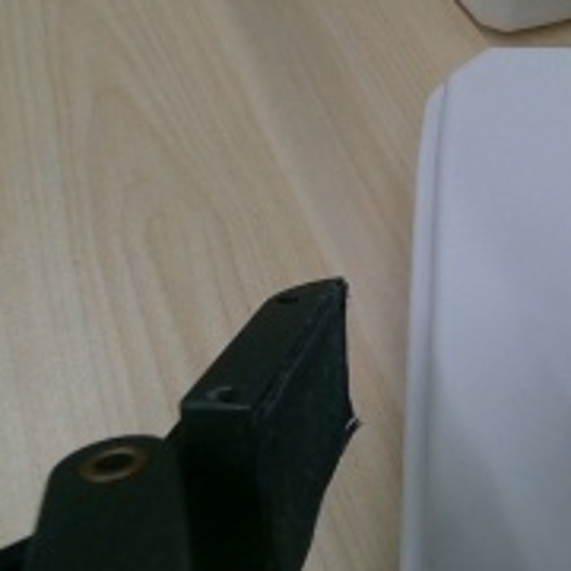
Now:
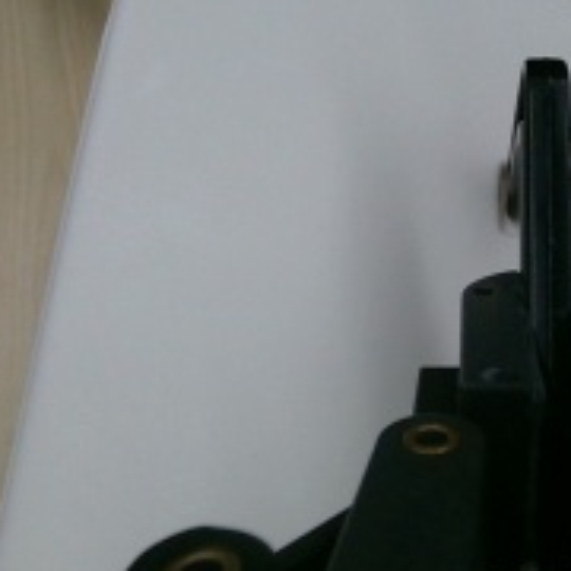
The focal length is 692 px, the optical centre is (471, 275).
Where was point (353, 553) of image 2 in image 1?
on the gripper
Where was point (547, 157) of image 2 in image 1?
moved
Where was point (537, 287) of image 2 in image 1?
moved
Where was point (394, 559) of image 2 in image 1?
on the gripper
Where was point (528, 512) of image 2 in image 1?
on the gripper
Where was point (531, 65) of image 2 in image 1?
moved
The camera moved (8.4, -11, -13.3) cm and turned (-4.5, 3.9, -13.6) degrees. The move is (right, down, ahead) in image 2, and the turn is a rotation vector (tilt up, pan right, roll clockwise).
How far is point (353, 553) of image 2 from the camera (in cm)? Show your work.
In image 1: it moves with the camera, so can't triangulate
Estimated depth ≈ 5.5 cm
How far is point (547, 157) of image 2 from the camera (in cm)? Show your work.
In image 1: it moved, so can't triangulate
Estimated depth ≈ 10.2 cm
